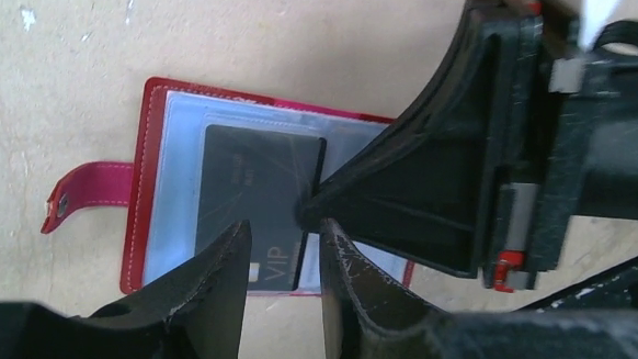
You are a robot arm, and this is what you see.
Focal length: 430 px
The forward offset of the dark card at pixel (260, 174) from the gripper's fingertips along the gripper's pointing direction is 4.4 cm.
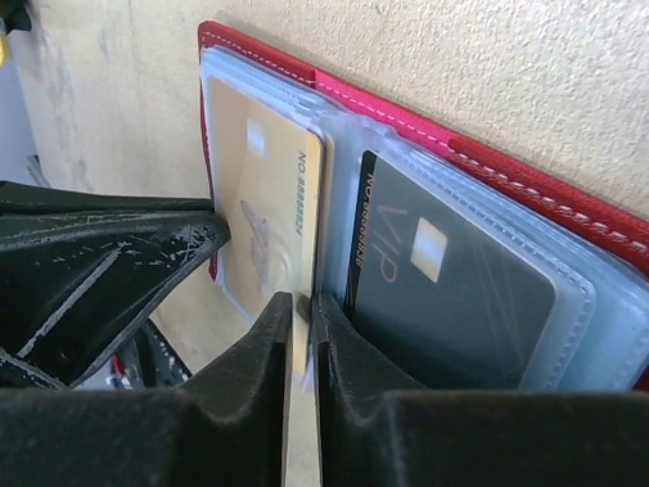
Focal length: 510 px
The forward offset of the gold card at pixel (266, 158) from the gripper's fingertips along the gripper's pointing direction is 2.5 cm.
